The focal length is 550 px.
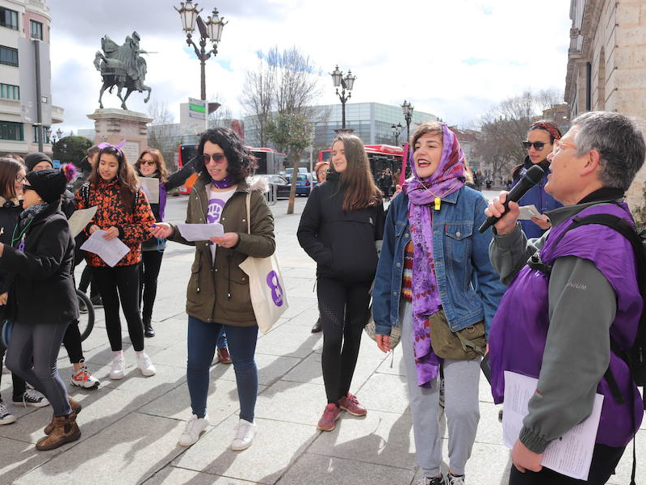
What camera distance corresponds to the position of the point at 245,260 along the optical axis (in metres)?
3.41

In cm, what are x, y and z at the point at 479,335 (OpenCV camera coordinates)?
(75, 45, 265)

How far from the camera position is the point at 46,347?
3397 millimetres

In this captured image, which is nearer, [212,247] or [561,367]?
[561,367]

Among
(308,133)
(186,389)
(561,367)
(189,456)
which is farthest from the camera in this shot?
(308,133)

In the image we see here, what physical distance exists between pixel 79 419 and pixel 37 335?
76 centimetres

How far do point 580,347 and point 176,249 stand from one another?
11.8 meters

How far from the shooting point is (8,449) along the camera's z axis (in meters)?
3.37

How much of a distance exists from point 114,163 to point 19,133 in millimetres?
59034

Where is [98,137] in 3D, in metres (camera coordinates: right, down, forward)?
(-9.22, -4.32, 22.77)

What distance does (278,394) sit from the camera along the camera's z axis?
4205 millimetres

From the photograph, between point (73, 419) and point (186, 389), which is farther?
point (186, 389)

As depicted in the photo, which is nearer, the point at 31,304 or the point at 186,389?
the point at 31,304

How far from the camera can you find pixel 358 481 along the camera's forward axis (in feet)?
9.76

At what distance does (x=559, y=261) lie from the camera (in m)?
1.60

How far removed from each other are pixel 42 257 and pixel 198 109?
46.9 ft

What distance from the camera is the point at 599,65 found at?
15384mm

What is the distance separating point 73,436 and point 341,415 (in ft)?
5.61

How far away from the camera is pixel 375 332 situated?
301cm

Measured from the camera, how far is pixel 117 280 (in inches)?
182

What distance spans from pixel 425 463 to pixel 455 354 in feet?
1.87

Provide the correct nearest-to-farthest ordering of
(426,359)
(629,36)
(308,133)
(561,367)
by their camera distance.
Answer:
(561,367), (426,359), (629,36), (308,133)

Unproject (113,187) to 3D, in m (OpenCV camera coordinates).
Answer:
(-1.73, -0.45, 4.60)
